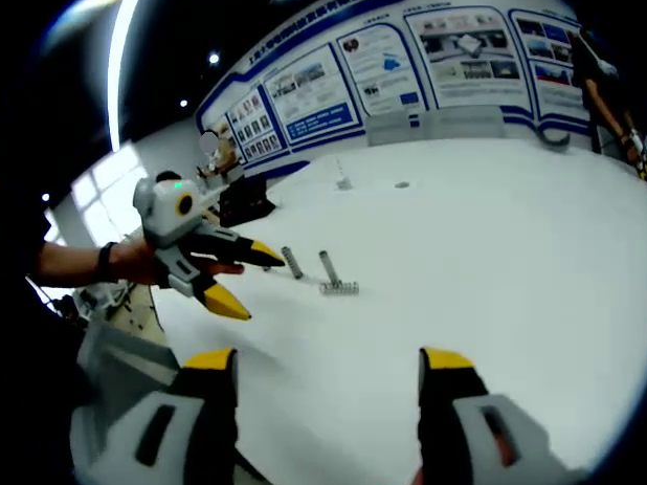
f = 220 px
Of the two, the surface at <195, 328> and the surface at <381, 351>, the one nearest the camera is the surface at <381, 351>.
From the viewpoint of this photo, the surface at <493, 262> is 22.3 centimetres away.
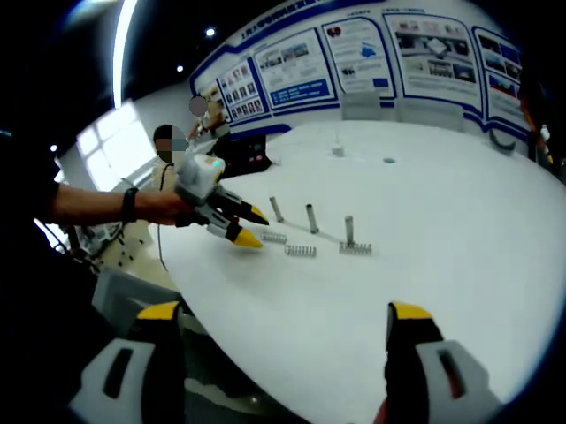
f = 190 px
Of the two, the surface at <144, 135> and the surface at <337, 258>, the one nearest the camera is the surface at <337, 258>.
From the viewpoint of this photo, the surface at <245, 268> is 31.4 centimetres away.
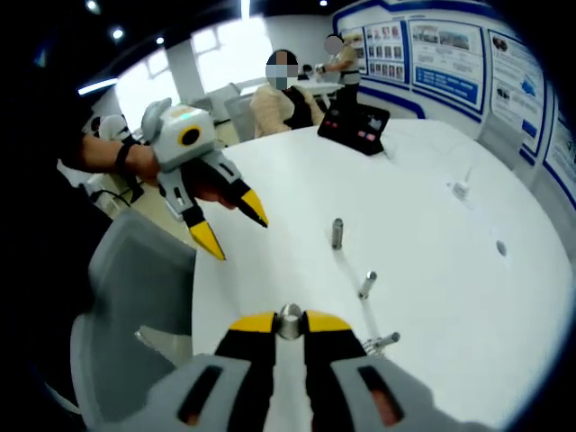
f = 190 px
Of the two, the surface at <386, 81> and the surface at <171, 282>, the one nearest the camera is the surface at <171, 282>.
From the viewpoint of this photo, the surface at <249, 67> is 292.3 centimetres away.
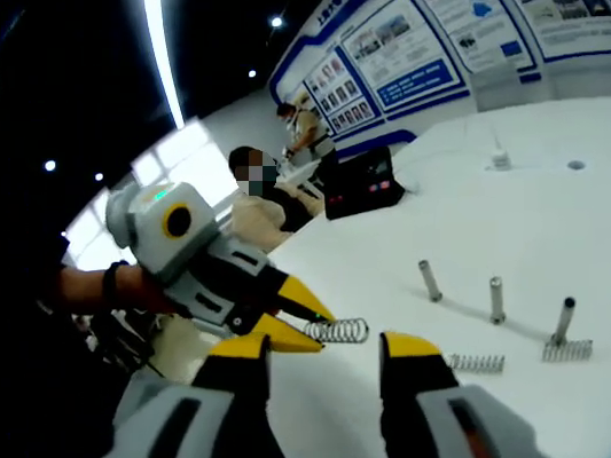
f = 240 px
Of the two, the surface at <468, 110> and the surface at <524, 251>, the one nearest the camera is the surface at <524, 251>.
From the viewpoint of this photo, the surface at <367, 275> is 37.2 centimetres away.
